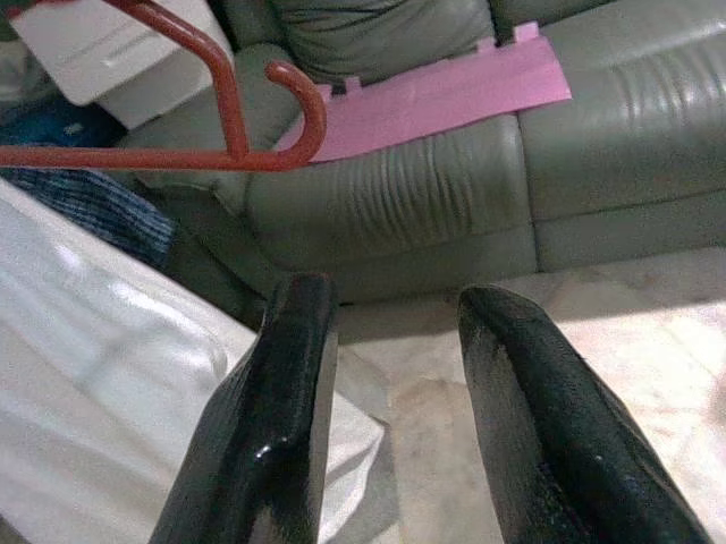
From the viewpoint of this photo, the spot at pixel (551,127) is 29.9 in away.
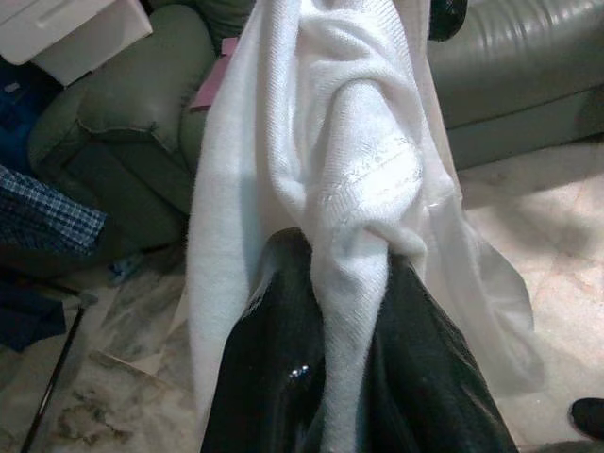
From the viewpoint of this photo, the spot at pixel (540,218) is 35.8 in away.
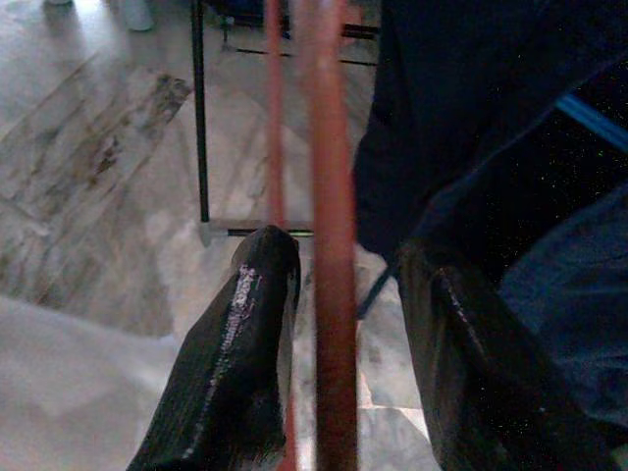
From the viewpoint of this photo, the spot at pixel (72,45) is 40.3 in away.
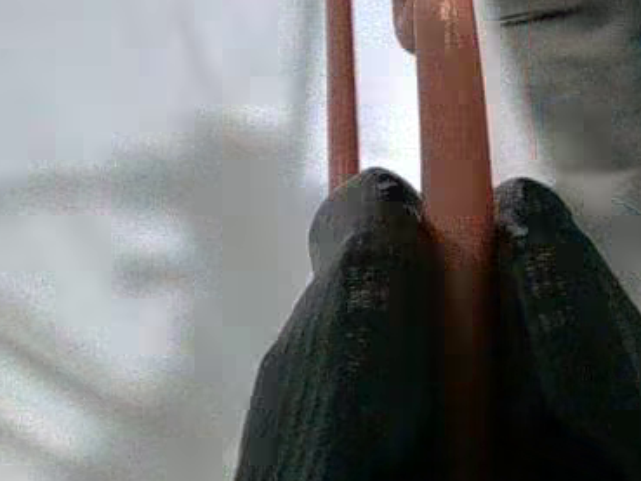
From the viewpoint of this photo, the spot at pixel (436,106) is 3.3 in away.
